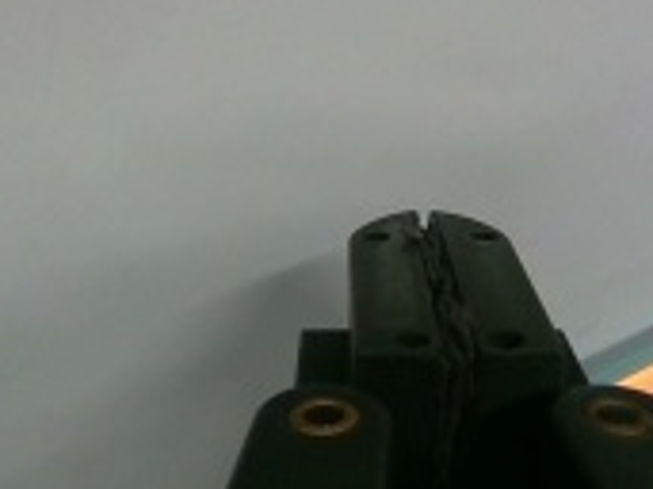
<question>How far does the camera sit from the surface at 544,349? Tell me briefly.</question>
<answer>Estimated at 3.0 inches.</answer>
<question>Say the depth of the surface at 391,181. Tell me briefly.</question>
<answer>It's about 5.1 inches away.</answer>
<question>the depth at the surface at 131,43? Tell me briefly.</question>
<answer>5.7 inches, roughly.</answer>
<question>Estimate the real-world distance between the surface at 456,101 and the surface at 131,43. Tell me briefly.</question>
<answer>About 2.2 inches.</answer>
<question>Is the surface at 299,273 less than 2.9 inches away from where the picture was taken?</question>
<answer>No.</answer>
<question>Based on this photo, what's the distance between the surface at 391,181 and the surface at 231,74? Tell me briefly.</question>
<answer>Estimated: 1.3 inches.</answer>
